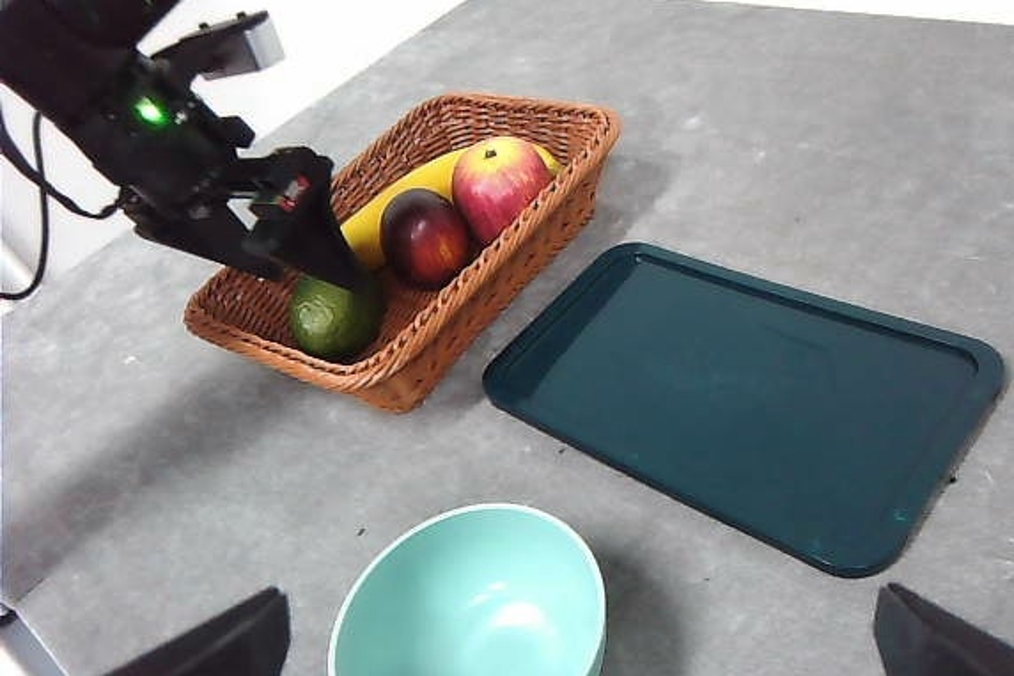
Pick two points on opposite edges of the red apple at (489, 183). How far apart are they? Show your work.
Physical size ~ 6.6 cm
Opposite edges: (461, 212), (530, 143)
Apparent size = sqrt((530 - 461)**2 + (212 - 143)**2) = 98 px
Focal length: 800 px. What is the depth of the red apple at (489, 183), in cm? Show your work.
Depth = focal length * physical size / apparent size = 800 * 6.6 / 98 = 53.9 cm
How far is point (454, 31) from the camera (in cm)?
90.6
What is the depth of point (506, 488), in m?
0.450
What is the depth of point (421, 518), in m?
0.449
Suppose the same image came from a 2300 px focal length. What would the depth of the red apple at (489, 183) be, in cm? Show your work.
Depth = focal length * physical size / apparent size = 2300 * 6.6 / 98 = 154.9 cm
